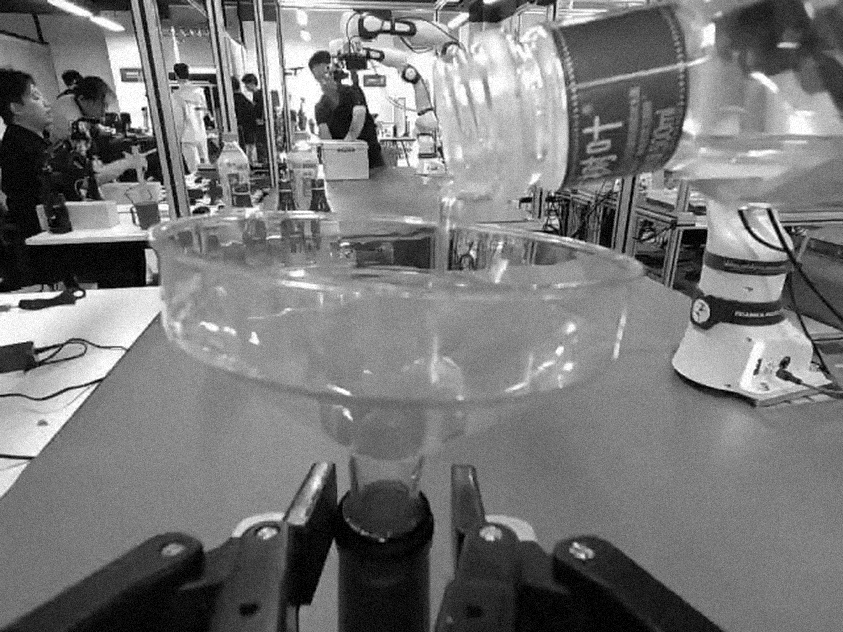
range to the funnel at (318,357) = 10.0 cm
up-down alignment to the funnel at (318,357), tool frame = up 5.1 cm
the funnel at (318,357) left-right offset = left 1.2 cm
